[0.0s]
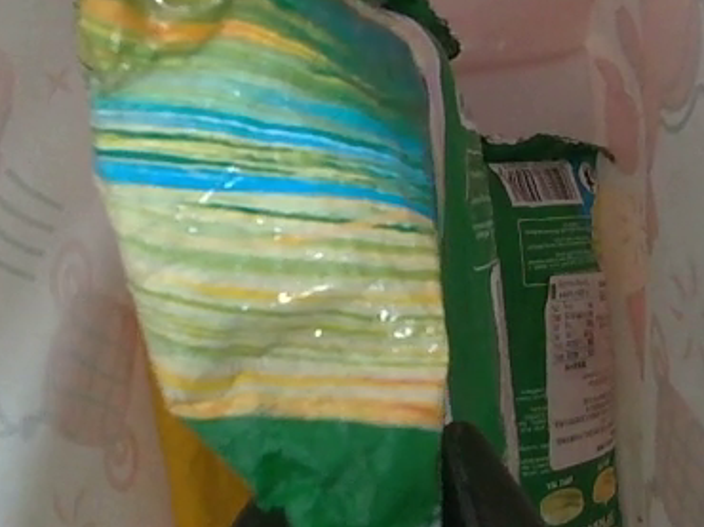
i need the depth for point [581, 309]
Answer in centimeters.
23.7 centimetres
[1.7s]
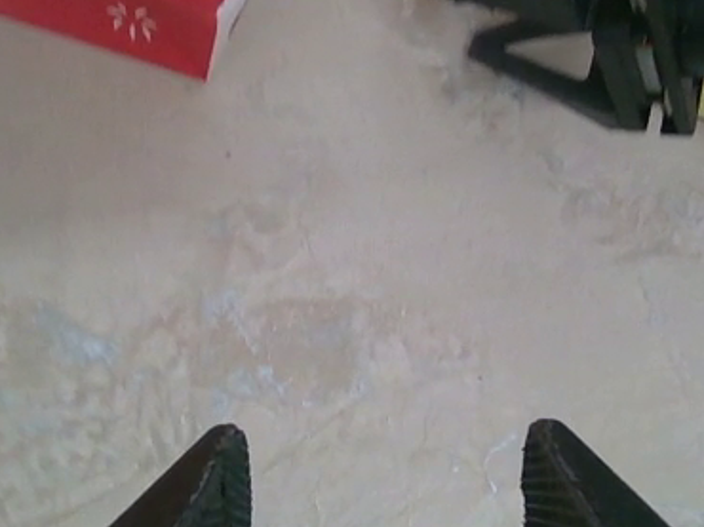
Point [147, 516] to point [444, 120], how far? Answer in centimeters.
28.5 centimetres
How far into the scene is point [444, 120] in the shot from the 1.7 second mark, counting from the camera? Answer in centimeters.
33.8 centimetres
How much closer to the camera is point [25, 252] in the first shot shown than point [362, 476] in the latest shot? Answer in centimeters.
14.7 centimetres
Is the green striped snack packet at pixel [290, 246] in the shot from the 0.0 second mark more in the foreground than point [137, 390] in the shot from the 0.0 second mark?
yes
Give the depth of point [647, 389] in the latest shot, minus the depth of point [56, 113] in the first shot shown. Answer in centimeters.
19.3 centimetres
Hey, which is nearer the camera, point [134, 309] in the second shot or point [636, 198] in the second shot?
point [134, 309] in the second shot
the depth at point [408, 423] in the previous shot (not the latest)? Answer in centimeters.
7.2 centimetres
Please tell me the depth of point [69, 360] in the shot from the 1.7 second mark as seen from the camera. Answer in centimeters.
27.5 centimetres
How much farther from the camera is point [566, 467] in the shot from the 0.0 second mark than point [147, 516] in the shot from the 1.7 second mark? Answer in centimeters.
15.8 centimetres
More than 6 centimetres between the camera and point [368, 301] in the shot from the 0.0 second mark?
yes
